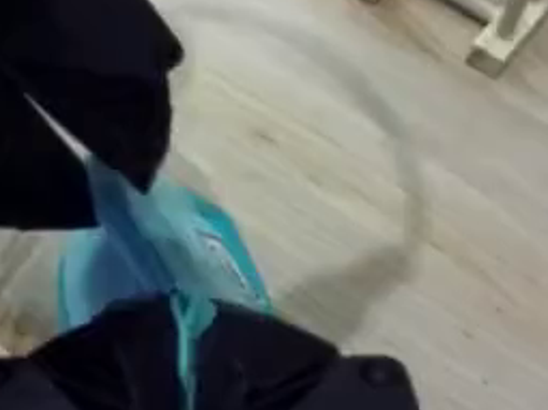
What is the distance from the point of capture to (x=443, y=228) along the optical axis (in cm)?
34.3

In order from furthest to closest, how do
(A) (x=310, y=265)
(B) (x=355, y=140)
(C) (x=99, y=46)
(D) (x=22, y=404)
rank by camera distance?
1. (B) (x=355, y=140)
2. (A) (x=310, y=265)
3. (C) (x=99, y=46)
4. (D) (x=22, y=404)

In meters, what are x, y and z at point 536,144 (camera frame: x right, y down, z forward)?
(0.113, -0.026, 0.362)

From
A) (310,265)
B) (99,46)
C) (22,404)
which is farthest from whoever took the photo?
(310,265)

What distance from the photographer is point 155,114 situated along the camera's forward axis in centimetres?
21.9

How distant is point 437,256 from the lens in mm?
337

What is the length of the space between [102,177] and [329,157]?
144 mm

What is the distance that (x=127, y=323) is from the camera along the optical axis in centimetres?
17.5

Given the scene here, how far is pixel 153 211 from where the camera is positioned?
229mm

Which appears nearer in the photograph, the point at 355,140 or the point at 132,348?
the point at 132,348

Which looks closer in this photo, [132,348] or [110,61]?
[132,348]

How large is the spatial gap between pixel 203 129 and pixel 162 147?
0.423ft

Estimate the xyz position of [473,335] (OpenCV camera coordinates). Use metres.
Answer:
(0.079, 0.053, 0.323)

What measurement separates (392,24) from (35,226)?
8.75 inches

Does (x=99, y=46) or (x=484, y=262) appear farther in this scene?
(x=484, y=262)

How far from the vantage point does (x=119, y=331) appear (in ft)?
0.57

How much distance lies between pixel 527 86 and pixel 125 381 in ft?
0.89

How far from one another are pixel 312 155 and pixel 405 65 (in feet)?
0.21

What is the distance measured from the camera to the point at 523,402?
31.2 centimetres

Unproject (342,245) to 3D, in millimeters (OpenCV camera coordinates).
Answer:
(28, 17, 337)

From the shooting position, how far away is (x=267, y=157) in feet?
1.16

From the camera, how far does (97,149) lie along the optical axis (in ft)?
0.73
